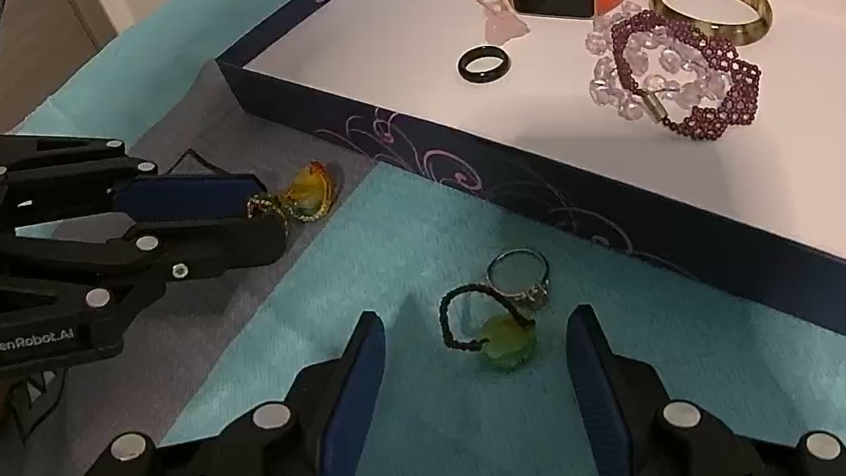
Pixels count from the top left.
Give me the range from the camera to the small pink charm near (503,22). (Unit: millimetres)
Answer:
The small pink charm near (503,22) sits about 229 mm away.
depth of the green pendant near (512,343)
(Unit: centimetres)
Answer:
I'd say 12.4 cm.
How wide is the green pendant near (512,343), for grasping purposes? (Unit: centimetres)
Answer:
About 1.3 cm across.
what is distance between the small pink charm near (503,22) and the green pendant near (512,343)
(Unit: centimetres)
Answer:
My estimate is 16.2 cm.
